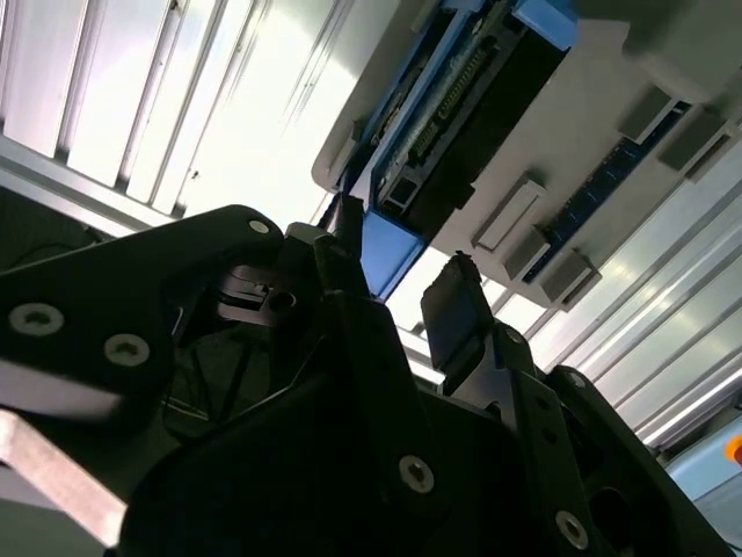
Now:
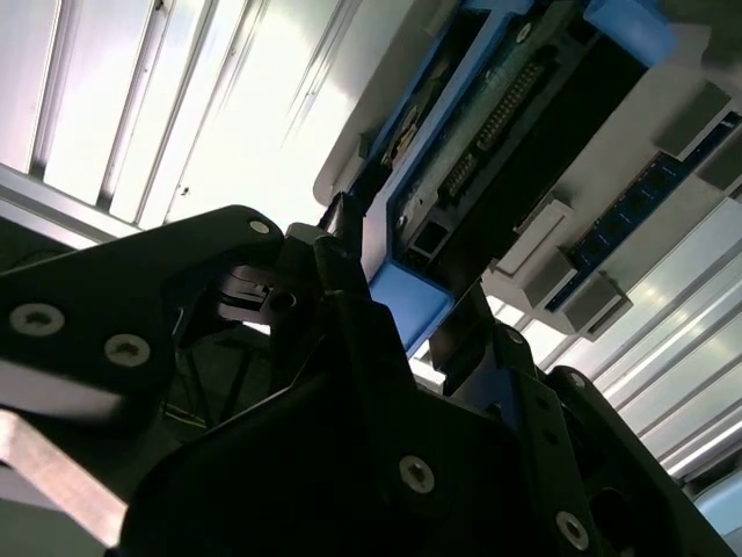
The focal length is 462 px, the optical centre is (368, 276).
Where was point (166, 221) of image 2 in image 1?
[176, 204]
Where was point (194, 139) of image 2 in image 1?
[204, 126]
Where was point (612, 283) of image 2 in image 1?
[585, 259]
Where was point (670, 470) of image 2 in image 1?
[645, 440]
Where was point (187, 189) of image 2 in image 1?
[197, 173]
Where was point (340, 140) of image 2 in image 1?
[335, 127]
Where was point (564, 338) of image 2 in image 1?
[543, 311]
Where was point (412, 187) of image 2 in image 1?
[391, 156]
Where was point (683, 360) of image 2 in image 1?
[653, 333]
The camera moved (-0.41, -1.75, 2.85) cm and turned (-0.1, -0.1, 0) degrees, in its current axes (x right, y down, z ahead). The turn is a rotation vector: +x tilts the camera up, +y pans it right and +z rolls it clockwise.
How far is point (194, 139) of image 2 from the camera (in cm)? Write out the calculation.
Same point in image 1: (204, 126)
Lens distortion: small
Corrected for the turn = (204, 126) rotated by (0.1, 0.1, 0) degrees = (205, 125)
Shift in y = 125 - 139 = -14 px
Pixels from centre = 125 - 276 = -151 px
Depth = (focal length * move down - pixels from centre * move ahead) / shift = (462 * (-1.75) - (-151) * 2.85) / (-14) = (-808.5 - (-430.35)) / (-14) = -378.15 / (-14) = 27.0 cm
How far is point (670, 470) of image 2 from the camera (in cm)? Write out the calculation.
Same point in image 1: (645, 440)
Lens distortion: small
Corrected for the turn = (645, 440) rotated by (0.1, 0.1, 0) degrees = (646, 439)
Shift in y = 439 - 470 = -31 px
Pixels from centre = 439 - 276 = 163 px
Depth = (focal length * move down - pixels from centre * move ahead) / shift = (462 * (-1.75) - 163 * 2.85) / (-31) = (-808.5 - 464.55) / (-31) = -1273.05 / (-31) = 41.1 cm
